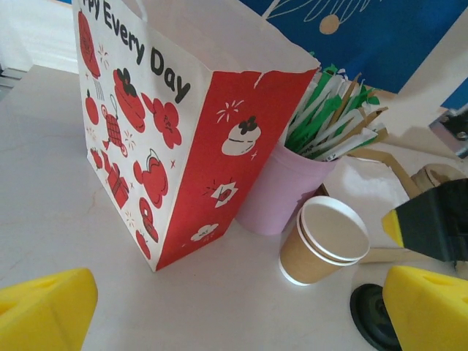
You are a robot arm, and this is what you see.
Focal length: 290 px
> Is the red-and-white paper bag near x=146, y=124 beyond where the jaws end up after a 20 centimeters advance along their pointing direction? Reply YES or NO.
NO
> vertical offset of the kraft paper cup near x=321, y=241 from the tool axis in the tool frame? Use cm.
13.1 centimeters down
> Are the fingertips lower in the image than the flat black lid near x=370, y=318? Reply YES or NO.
NO
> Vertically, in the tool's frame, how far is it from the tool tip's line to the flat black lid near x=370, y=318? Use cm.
25.6 centimeters down
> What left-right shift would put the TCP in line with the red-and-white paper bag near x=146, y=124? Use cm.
7.7 centimeters left
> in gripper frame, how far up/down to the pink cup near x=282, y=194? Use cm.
10.7 centimeters down
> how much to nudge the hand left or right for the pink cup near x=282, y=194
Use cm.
5.7 centimeters right
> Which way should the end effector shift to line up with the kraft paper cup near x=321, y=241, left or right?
right
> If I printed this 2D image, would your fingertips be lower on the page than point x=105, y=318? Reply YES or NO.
NO
